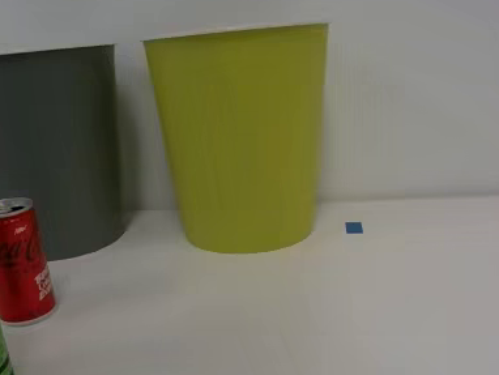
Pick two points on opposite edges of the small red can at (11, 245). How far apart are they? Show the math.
Actual size ≈ 11.0 cm
Edge pixels: (0, 201), (30, 321)
Size in pixels = √((30 - 0)² + (321 - 201)²) = 124 px
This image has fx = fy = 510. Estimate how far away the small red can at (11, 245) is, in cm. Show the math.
Depth = focal length · actual size / size in pixels = 510 · 11.0 / 124 = 45.2 cm
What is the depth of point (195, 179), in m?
0.55
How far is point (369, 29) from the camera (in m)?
0.62
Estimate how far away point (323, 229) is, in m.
0.62
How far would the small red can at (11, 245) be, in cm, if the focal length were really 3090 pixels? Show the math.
Depth = focal length · actual size / size in pixels = 3090 · 11.0 / 124 = 274.1 cm
